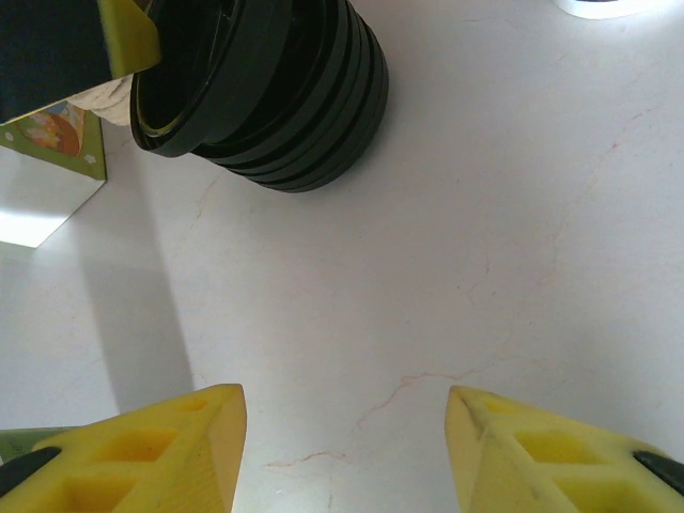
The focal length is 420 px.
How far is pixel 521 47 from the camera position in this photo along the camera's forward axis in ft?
0.57

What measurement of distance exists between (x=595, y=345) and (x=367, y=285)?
90mm

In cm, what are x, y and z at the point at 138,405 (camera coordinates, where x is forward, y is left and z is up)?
(25.4, 12.3, -9.1)

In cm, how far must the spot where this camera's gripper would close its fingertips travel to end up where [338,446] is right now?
10.0

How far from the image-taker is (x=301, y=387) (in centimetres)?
19.6

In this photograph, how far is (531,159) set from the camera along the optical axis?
0.533 ft

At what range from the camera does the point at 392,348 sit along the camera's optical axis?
0.18 meters

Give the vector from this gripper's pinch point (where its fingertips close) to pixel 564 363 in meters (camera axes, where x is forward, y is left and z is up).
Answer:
(0.049, -0.076, -0.003)

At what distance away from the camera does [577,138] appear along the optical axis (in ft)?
0.51

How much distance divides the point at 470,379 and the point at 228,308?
0.13 m

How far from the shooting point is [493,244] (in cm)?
16.4

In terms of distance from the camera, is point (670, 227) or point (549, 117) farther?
point (549, 117)

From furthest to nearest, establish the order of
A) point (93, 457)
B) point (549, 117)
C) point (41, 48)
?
1. point (549, 117)
2. point (41, 48)
3. point (93, 457)

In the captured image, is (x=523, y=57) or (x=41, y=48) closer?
(x=41, y=48)

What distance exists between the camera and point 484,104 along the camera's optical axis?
17.7 centimetres

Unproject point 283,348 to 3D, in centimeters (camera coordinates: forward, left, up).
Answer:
(20.6, 2.8, -4.5)

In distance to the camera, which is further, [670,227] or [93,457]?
[670,227]

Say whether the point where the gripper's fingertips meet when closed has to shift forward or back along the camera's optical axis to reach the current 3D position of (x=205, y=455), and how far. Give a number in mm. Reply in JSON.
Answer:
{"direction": "back", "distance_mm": 24}

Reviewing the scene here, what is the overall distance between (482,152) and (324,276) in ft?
0.29

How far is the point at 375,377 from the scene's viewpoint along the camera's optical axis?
0.586ft

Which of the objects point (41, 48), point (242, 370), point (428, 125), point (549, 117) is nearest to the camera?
point (41, 48)

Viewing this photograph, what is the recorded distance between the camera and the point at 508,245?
0.16 m

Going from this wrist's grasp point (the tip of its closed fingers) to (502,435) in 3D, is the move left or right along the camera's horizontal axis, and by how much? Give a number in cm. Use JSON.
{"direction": "right", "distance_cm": 2.5}

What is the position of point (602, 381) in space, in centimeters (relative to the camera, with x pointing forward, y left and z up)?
(13.7, -8.6, -4.1)

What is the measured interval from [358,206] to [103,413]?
0.715ft

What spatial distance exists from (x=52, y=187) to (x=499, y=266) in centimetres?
31.7

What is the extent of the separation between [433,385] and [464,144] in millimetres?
100
